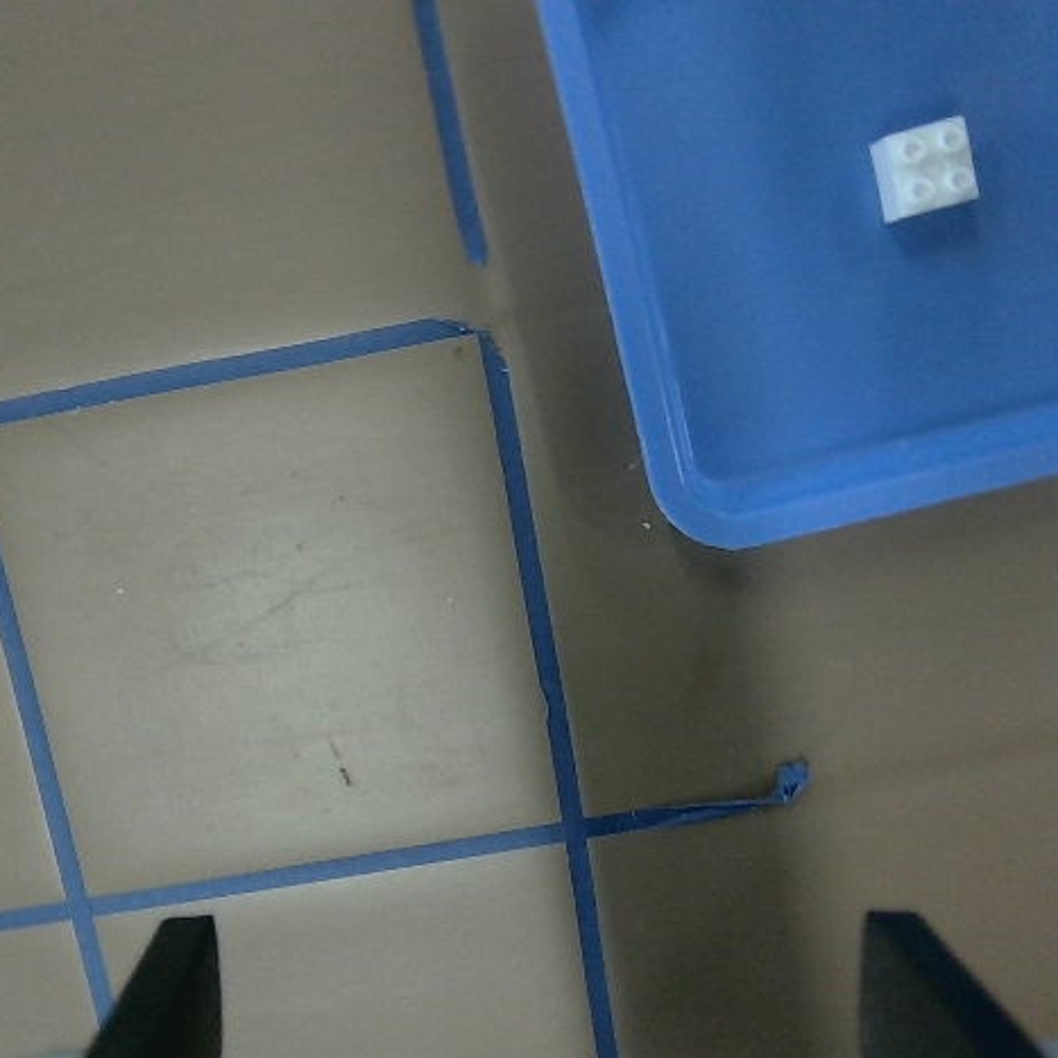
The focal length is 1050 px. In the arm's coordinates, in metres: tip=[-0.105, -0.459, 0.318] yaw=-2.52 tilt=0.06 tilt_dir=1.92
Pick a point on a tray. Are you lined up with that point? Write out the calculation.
Tray: pixel (821, 408)
Going straight down, the gripper lands at: (501, 560)
Gap right in the image: about 0.142 m
Gap up in the image: about 0.067 m
Image right, in the arm's axes = (cos(yaw), sin(yaw)) = (cos(-2.52), sin(-2.52)) = (-0.813, -0.582)
Image up, in the arm's axes = (-sin(yaw), cos(yaw)) = (0.582, -0.813)
Move = gap right * image right + gap up * image up = 0.142 * (-0.813, -0.582) + 0.067 * (0.582, -0.813) = (-0.076, -0.137) m
Goal = tip + move = (-0.105, -0.459) + (-0.076, -0.137) = (-0.181, -0.596) m
Distance to move = sqrt((-0.076)^2 + (-0.137)^2) = 0.157 m
Lined up (within 0.02 m)? 0.157 >= 0.02, so no
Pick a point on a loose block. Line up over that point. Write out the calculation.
Loose block: pixel (927, 171)
Going straight down, the gripper lands at: (501, 560)
Gap right in the image: about 0.178 m
Gap up in the image: about 0.165 m
Image right, in the arm's axes = (cos(yaw), sin(yaw)) = (cos(-2.52), sin(-2.52)) = (-0.813, -0.582)
Image up, in the arm's axes = (-sin(yaw), cos(yaw)) = (0.582, -0.813)
Move = gap right * image right + gap up * image up = 0.178 * (-0.813, -0.582) + 0.165 * (0.582, -0.813) = (-0.049, -0.238) m
Goal = tip + move = (-0.105, -0.459) + (-0.049, -0.238) = (-0.154, -0.697) m
Distance to move = sqrt((-0.049)^2 + (-0.238)^2) = 0.243 m
Lined up to begin with (within 0.02 m)? 0.243 >= 0.02, so no
